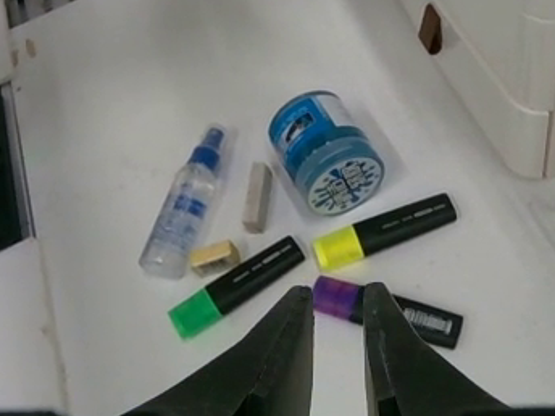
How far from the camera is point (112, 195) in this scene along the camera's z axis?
1.832 ft

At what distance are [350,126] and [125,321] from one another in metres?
0.221

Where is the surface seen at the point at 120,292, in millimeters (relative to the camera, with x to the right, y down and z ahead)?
(-119, 65, 505)

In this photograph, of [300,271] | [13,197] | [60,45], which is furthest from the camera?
[60,45]

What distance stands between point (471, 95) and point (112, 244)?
0.307m

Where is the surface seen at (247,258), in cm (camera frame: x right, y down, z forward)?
(-2.1, 3.8, 48.7)

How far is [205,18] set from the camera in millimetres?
644

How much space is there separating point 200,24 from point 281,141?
23.0 cm

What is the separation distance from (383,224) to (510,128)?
0.111 meters

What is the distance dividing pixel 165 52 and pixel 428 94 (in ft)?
0.869

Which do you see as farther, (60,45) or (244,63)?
(60,45)

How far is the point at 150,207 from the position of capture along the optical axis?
54.0cm

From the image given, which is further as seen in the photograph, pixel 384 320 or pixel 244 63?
pixel 244 63

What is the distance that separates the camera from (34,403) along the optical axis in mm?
477

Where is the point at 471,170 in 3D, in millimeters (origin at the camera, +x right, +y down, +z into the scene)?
(147, -29, 469)

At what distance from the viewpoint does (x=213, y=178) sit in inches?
20.55

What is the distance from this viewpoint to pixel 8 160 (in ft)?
2.004

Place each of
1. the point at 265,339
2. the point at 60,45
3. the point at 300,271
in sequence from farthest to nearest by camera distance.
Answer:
the point at 60,45, the point at 300,271, the point at 265,339

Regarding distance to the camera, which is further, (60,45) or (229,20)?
(60,45)

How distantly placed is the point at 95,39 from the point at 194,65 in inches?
5.03

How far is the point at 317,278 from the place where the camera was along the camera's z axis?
451mm

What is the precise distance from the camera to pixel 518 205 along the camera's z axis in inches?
17.45

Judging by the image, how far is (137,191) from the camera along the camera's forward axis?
0.553m
